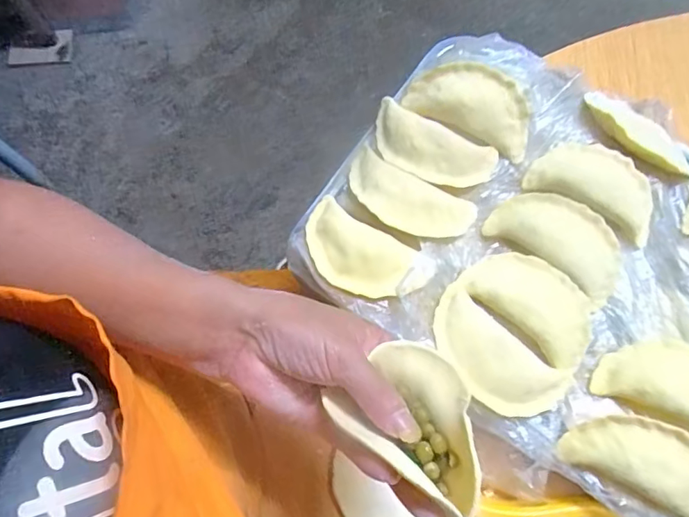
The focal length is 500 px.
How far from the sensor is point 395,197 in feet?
1.323

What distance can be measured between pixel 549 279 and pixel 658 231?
0.341 ft

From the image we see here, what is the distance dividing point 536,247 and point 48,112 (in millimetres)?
1403

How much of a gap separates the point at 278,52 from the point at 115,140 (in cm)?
50.6

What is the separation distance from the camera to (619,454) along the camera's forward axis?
34.1 cm

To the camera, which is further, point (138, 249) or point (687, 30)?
point (687, 30)

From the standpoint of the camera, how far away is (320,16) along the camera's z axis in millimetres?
1462

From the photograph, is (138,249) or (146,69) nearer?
(138,249)

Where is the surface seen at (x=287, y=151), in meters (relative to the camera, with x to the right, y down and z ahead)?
(-0.149, -0.278, 1.307)

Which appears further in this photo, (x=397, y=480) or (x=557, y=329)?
(x=557, y=329)

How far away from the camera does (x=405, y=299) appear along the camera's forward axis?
14.87 inches

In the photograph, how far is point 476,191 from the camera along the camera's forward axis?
0.423 metres

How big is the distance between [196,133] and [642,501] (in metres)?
1.236

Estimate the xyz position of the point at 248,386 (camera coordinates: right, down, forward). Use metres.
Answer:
(-0.053, 0.071, 0.278)

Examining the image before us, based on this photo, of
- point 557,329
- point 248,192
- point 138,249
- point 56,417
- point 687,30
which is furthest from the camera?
point 248,192

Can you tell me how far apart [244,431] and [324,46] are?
4.209 ft

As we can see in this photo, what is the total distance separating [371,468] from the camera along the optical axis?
0.245 meters

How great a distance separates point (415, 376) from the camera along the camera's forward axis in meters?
0.282

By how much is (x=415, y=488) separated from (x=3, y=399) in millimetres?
184

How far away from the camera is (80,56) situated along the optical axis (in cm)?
138.7

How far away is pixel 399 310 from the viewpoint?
0.377m

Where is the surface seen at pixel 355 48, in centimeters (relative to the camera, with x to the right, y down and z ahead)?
(3.1, -59.8, 143.3)

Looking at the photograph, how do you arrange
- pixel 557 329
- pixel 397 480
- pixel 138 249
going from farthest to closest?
pixel 557 329 > pixel 138 249 > pixel 397 480
